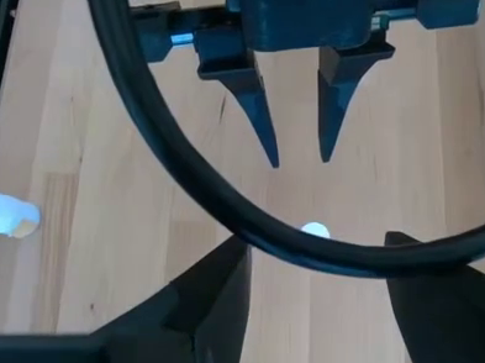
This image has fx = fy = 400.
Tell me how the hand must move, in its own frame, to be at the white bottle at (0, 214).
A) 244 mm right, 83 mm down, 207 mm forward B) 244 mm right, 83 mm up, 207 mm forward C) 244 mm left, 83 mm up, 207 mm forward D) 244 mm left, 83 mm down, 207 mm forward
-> D
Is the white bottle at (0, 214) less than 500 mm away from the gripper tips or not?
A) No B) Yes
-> B
